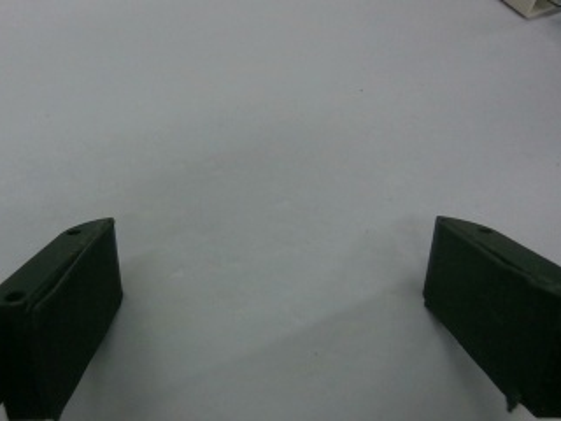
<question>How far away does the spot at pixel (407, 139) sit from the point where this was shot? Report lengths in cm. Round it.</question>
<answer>17 centimetres</answer>
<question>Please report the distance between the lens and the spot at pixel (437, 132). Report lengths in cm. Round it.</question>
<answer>17 centimetres</answer>
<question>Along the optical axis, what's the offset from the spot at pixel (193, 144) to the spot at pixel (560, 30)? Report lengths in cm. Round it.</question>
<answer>7 centimetres</answer>
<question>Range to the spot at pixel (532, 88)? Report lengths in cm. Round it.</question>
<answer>19 centimetres</answer>
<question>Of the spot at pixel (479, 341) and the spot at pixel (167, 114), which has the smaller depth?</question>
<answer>the spot at pixel (479, 341)</answer>
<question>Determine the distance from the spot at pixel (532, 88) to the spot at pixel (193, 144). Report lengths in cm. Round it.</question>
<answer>16 centimetres</answer>
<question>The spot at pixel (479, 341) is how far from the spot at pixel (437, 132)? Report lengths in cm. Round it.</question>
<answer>11 centimetres</answer>
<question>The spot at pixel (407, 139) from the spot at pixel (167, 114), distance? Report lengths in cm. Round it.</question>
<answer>10 centimetres</answer>
